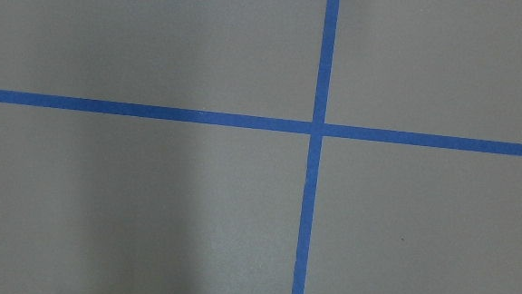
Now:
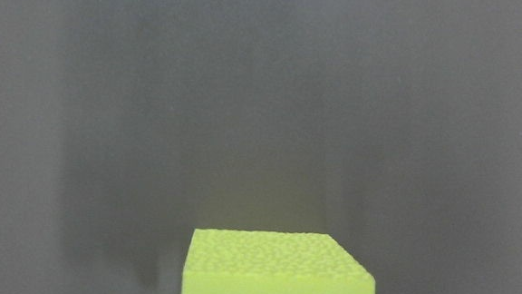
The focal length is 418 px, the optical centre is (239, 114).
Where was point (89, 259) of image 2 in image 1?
out of view
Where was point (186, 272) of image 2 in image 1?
out of view
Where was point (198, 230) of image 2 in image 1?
out of view
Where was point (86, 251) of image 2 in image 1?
out of view
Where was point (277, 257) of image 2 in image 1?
out of view
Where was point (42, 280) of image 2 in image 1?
out of view
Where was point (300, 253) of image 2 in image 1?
out of view
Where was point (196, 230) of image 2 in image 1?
out of view
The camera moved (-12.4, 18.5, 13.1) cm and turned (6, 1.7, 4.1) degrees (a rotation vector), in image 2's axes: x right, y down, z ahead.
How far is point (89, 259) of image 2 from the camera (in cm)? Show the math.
In image 1: out of view, so can't triangulate
Depth: about 18.8 cm
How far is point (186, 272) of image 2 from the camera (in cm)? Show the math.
In image 1: out of view, so can't triangulate
Depth: about 12.4 cm
